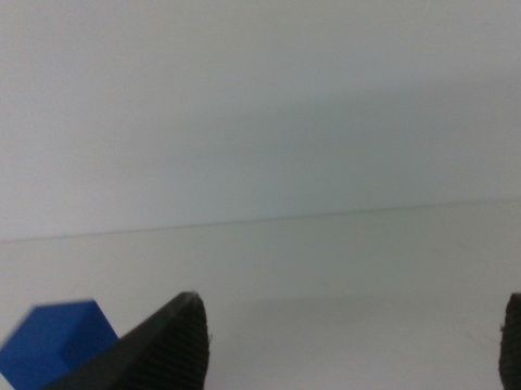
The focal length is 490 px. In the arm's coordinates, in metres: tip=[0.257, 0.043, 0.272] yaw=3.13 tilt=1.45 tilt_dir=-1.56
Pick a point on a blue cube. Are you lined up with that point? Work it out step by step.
Blue cube: at (65, 332)
Where the gripper would land if lowered straight down: below the picture
Gap right in the picture: about -0.215 m
Gap up in the picture: about 0.165 m
Picture right, in the arm's axes = (cos(yaw), sin(yaw)) = (cos(3.13), sin(3.13)) = (-1.000, 0.012)
Picture up, in the arm's axes = (-sin(yaw), cos(yaw)) = (-0.012, -1.000)
Move = gap right * picture right + gap up * picture up = -0.215 * (-1.000, 0.012) + 0.165 * (-0.012, -1.000) = (0.213, -0.168) m
Goal = tip + move = (0.257, 0.043) + (0.213, -0.168) = (0.470, -0.125) m
Length of the move = sqrt(0.213^2 + (-0.168)^2) = 0.271 m
Lined up (within 0.02 m)? 0.271 >= 0.02, so no
